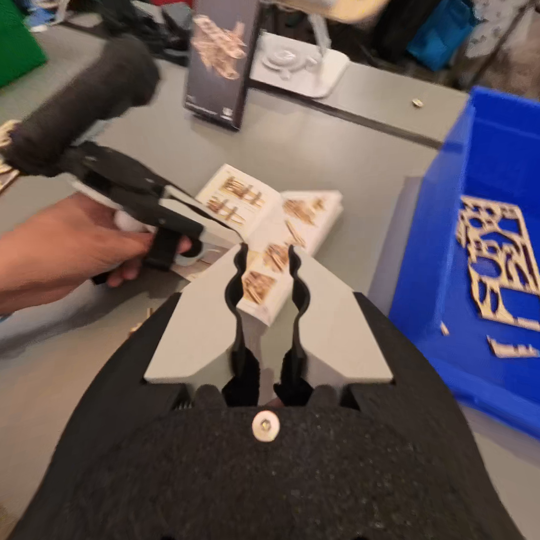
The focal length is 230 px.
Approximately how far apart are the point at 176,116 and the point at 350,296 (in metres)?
0.427

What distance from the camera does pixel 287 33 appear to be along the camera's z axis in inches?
70.00

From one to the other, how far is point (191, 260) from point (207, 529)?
22.0 centimetres

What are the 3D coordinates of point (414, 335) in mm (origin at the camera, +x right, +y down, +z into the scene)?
(101, 45, 157)

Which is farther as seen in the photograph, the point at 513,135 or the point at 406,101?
the point at 406,101

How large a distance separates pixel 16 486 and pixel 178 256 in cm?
22.0

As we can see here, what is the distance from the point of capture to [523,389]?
0.707 feet

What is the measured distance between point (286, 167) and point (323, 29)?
0.249 m

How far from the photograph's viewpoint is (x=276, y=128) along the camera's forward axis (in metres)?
0.365

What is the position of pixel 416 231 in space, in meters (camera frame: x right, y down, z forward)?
(0.167, -0.044, 0.258)

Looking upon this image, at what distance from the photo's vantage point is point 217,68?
320 millimetres

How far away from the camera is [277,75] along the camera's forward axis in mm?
420

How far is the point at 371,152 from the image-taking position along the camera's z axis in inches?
13.63

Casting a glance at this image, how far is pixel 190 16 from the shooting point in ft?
1.480

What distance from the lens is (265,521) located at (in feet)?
0.124

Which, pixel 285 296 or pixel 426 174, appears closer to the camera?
pixel 285 296

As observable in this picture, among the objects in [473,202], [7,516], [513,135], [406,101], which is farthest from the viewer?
[406,101]

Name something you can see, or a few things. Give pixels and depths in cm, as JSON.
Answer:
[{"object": "white stand", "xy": [301, 64], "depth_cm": 43.0}, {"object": "booklet", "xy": [271, 222], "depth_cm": 28.7}, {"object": "blue bin", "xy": [432, 263], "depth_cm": 17.6}, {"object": "wooden cut-out sheet", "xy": [502, 263], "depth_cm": 26.4}, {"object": "dark product box", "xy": [219, 64], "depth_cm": 31.7}]
